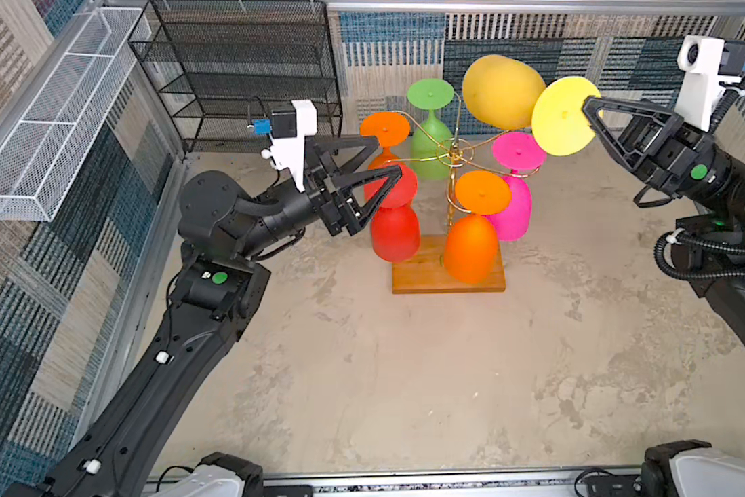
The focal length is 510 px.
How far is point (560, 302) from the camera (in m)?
0.968
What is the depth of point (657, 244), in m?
0.549
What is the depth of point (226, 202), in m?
0.488
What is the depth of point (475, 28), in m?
1.057
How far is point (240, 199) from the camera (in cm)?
49.5
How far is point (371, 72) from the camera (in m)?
1.143
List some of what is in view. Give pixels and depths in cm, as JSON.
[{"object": "green wine glass", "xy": [430, 158], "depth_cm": 77.1}, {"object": "wooden rack base", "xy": [418, 274], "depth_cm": 99.4}]
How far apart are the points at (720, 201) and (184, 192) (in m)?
0.527
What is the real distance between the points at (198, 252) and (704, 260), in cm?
53.4
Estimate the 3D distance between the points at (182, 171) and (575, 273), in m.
0.912
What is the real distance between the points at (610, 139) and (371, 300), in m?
0.598
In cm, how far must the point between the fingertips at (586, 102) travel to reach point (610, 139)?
4.2
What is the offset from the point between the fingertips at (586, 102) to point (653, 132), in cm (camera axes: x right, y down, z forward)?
6.4, 2.8, 0.1
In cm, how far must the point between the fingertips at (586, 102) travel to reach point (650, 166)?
8.3
